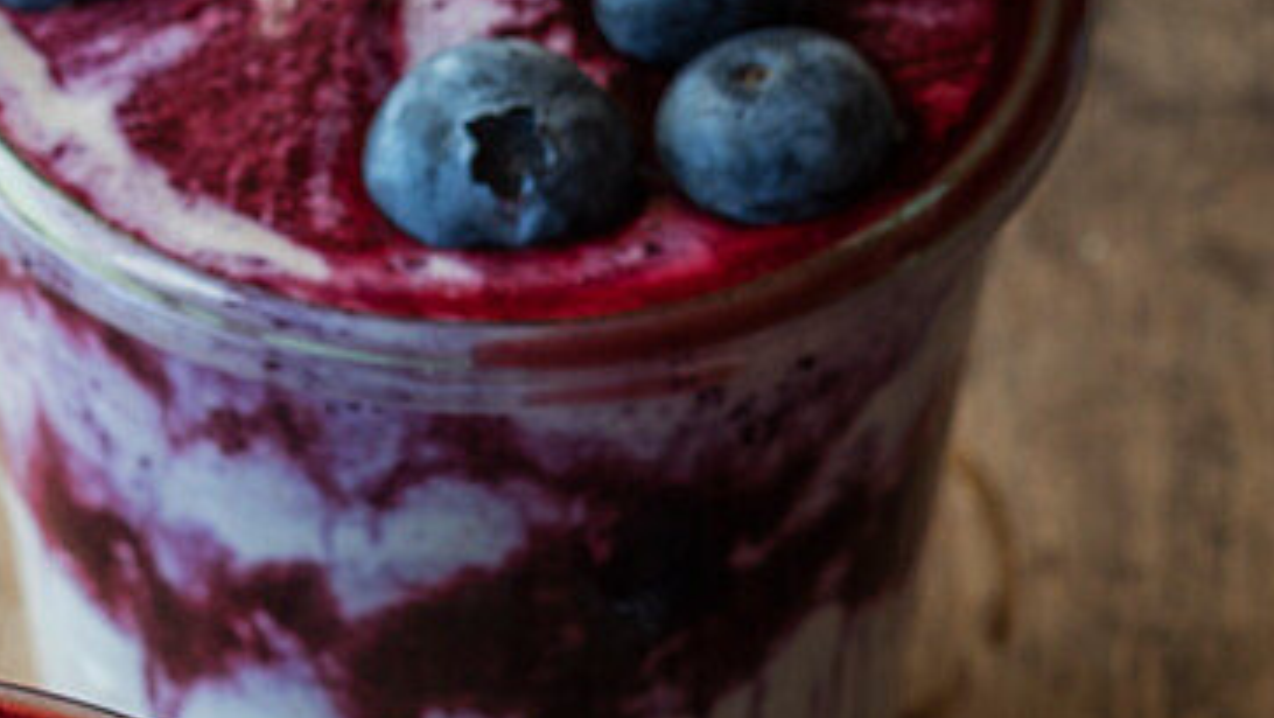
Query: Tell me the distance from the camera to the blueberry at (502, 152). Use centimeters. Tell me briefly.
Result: Somewhere near 45.0 centimeters.
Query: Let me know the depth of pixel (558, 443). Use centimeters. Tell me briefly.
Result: 45.5 centimeters from the camera.
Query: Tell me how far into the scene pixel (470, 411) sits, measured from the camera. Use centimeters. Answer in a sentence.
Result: The camera is 45.2 centimeters from pixel (470, 411).
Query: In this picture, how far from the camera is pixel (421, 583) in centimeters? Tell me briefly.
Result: 46.9 centimeters, roughly.
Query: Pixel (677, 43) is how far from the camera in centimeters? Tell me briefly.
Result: About 45.9 centimeters.
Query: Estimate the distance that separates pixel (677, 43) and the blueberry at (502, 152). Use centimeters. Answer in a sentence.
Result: They're about 1.9 centimeters apart.
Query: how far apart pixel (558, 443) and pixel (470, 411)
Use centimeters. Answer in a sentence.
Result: That's roughly 0.8 centimeters.
